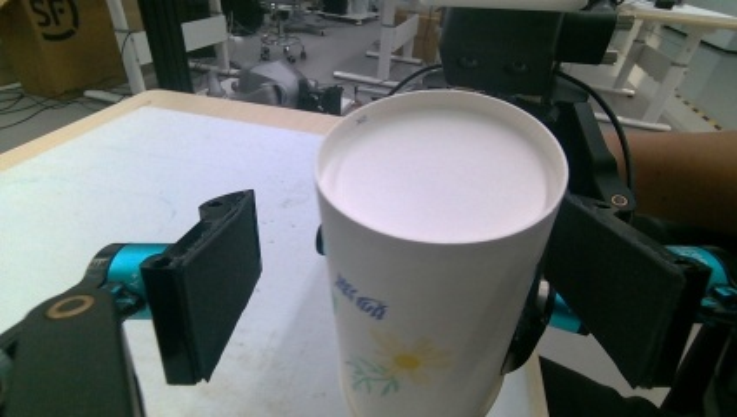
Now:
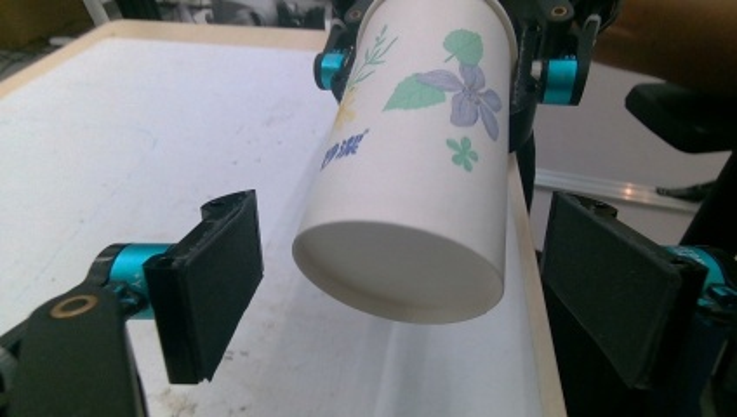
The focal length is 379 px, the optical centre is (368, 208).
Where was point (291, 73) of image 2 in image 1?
[310, 157]
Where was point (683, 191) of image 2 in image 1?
hidden
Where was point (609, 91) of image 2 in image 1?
hidden
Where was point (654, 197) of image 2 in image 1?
hidden
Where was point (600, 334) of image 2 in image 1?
on the gripper
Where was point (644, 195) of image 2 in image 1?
hidden
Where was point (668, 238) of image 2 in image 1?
hidden
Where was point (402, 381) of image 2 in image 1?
out of view
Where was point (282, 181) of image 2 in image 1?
[293, 266]
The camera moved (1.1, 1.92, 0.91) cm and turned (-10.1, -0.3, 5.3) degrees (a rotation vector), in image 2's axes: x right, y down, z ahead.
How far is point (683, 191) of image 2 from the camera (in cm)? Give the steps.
In image 1: hidden, so can't triangulate
Estimated depth ≈ 108.9 cm
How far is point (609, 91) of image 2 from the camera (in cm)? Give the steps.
In image 1: hidden, so can't triangulate
Estimated depth ≈ 152.4 cm
